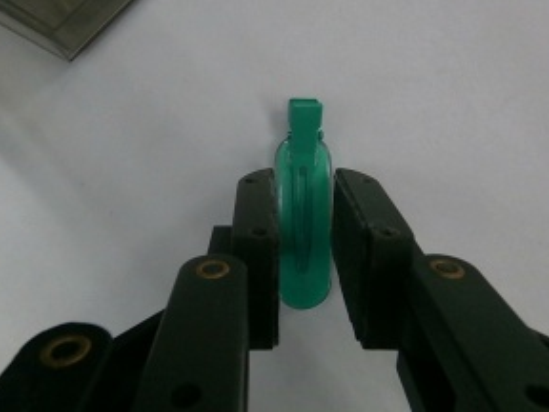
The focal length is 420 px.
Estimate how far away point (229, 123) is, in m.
0.113
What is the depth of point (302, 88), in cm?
11.2
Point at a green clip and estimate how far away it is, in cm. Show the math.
Pixel: (302, 155)
Edge pixels: (303, 100), (303, 308)
Apparent size = 308 - 100 = 208 px
Physical size: about 4.8 cm
Distance = focal length * physical size / apparent size = 420 * 4.8 / 208 = 9.7 cm
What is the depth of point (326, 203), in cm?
9.1
